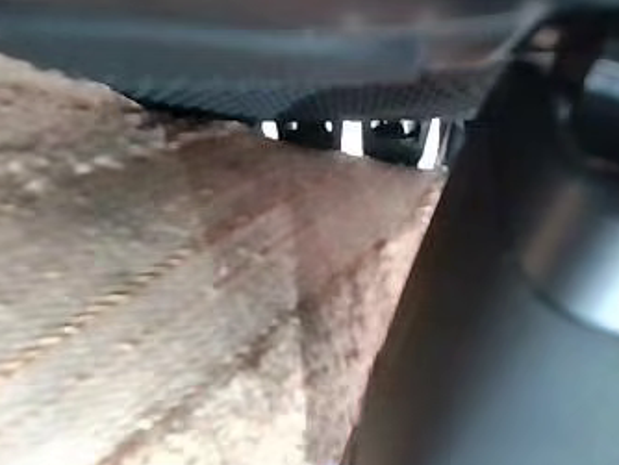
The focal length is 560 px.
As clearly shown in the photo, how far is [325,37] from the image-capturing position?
0.193 ft

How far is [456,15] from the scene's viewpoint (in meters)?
0.054

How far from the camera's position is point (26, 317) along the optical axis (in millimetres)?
87

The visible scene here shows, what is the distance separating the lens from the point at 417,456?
7.2cm

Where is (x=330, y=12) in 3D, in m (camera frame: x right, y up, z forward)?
(0.002, 0.021, 0.056)

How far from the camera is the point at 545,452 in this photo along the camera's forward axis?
6.5 cm

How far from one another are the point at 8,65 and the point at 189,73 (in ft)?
0.139

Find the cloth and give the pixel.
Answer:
[19, 332]

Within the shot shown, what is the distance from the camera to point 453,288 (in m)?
0.064

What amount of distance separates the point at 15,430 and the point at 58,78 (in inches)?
2.17

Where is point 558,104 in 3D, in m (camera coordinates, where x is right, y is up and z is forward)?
(0.024, 0.012, 0.053)

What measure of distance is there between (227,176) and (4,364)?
43 millimetres

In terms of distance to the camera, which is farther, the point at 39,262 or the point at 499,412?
the point at 39,262

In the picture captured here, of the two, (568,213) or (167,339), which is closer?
(568,213)

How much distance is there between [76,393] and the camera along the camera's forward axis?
0.087m

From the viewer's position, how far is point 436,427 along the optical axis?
69 millimetres

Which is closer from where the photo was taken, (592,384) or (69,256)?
(592,384)
